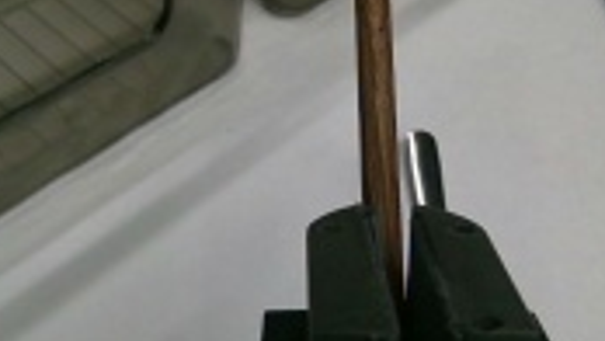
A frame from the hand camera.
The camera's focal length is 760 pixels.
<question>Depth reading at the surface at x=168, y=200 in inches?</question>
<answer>The range from the camera to the surface at x=168, y=200 is 8.4 inches.</answer>
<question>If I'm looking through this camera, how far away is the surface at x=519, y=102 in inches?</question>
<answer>Looking through the camera, the surface at x=519, y=102 is about 10.0 inches away.</answer>
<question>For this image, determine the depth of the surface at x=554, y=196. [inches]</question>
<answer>The surface at x=554, y=196 sits 9.1 inches from the camera.</answer>
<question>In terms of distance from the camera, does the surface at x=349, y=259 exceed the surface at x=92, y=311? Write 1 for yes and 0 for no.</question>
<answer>0</answer>
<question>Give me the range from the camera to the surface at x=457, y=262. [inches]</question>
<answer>The depth at the surface at x=457, y=262 is 3.5 inches.</answer>
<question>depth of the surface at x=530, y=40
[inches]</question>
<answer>The estimated depth of the surface at x=530, y=40 from the camera is 10.9 inches.</answer>
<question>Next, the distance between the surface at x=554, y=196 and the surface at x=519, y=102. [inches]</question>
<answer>The 3D distance between the surface at x=554, y=196 and the surface at x=519, y=102 comes to 1.6 inches.</answer>
